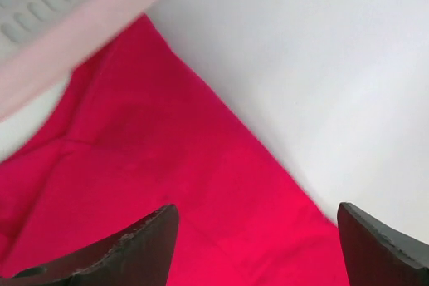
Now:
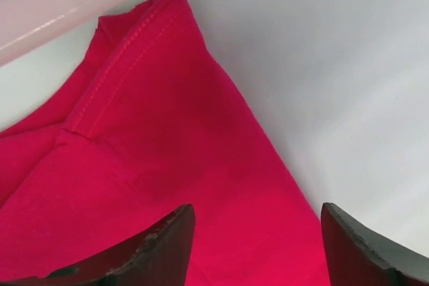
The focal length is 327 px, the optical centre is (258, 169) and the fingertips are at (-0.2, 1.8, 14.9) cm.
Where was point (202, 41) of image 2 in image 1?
[168, 47]
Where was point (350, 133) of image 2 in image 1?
[295, 99]
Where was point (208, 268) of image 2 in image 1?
[209, 231]
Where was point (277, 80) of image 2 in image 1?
[232, 68]
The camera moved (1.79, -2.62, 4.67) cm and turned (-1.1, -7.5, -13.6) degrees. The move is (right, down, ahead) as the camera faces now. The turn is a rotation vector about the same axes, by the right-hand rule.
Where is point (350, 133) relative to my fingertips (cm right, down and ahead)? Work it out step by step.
In image 1: (295, 99)
Lens distortion: small
Without the rotation = (295, 99) rotated by (1.1, 7.5, 13.6) degrees = (356, 107)
Disparity in y = 107 − 133 = -26 px
Pixels from centre = 107 − 169 = -62 px
Depth = (focal length × move down − pixels from centre × move ahead) / disparity = (327 × (-2.62) − (-62) × 4.67) / (-26) = (-856.74 − (-289.54)) / (-26) = -567.2 / (-26) = 21.8 cm
Right of the camera = (x − centre x) × depth / focal length = (350 − 258) × 21.8 / 327 = 6.1 cm
Down from the camera = (y − centre y) × depth / focal length = (133 − 169) × 21.8 / 327 = -2.4 cm
From the fingertips = (right, down, depth) − fingertips = (6.1, -2.4, 21.8) − (-0.2, 1.8, 14.9) = (6.3, -4.2, 6.9) cm
Would the fingertips close on that exact spot? no
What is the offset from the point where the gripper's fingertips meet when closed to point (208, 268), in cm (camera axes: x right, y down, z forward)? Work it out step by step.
In image 1: (209, 231)
Lens distortion: small
Without the rotation = (209, 231) rotated by (1.1, 7.5, 13.6) degrees = (240, 216)
Disparity in y = 216 − 268 = -52 px
Pixels from centre = 216 − 169 = 47 px
Depth = (focal length × move down − pixels from centre × move ahead) / disparity = (327 × (-2.62) − 47 × 4.67) / (-52) = (-856.74 − 219.49) / (-52) = -1076.23 / (-52) = 20.7 cm
Right of the camera = (x − centre x) × depth / focal length = (208 − 258) × 20.7 / 327 = -3.2 cm
Down from the camera = (y − centre y) × depth / focal length = (268 − 169) × 20.7 / 327 = 6.3 cm
From the fingertips = (right, down, depth) − fingertips = (-3.2, 6.3, 20.7) − (-0.2, 1.8, 14.9) = (-3.0, 4.5, 5.8) cm
Would the fingertips close on that exact spot? no
